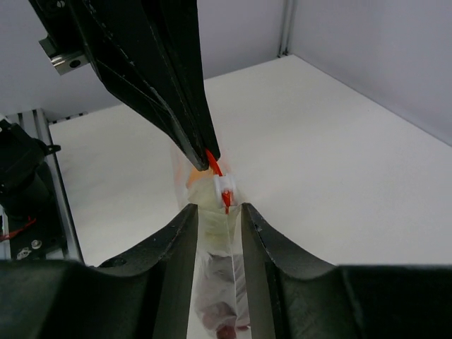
Robot, how far forward along the approach axis is the point at (224,185) from your fingertips?
Answer:
Only counting the approach direction, the point at (224,185) is forward of the fingertip plane by 7 millimeters.
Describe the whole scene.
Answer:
Two dark gripper fingers reach in from the bottom edge towards a clear bag-like item above a plain white surface. Another black robotic arm with red-orange tips comes down from the top to the same item. Pale grey walls are behind, and metal framing and dark equipment are on the left.
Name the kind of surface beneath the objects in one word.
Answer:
Table
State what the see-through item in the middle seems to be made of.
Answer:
It seems to be made of thin, clear plastic.
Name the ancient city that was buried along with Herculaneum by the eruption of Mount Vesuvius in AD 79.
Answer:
The city was Pompeii.
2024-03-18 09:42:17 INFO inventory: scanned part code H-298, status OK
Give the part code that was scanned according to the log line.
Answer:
The part code scanned was H-298.
